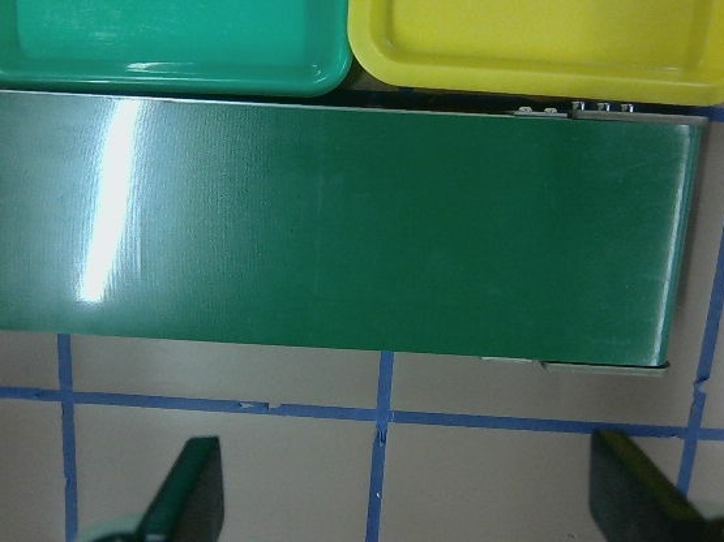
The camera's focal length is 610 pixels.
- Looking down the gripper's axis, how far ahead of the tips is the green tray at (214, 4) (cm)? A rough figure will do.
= 27
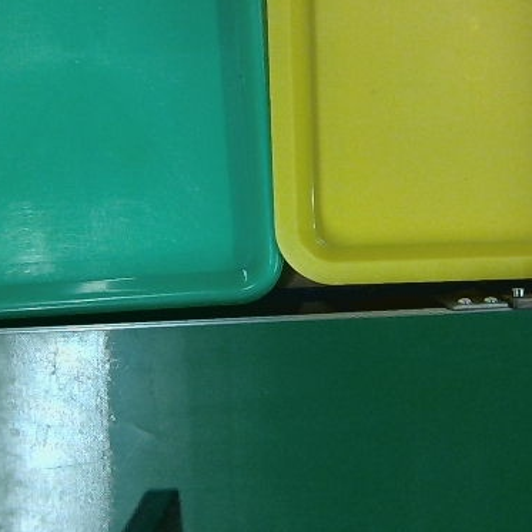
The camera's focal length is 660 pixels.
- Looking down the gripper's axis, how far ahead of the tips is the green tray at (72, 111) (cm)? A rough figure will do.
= 29
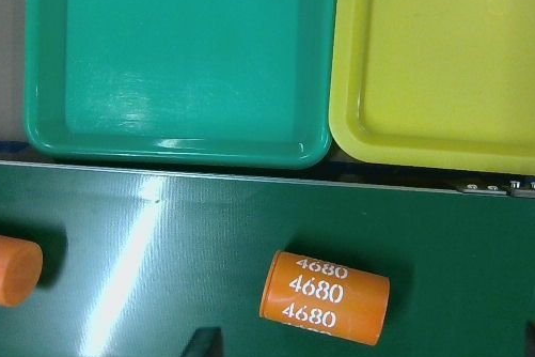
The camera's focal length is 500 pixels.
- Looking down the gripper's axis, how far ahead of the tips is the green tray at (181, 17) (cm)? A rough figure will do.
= 28
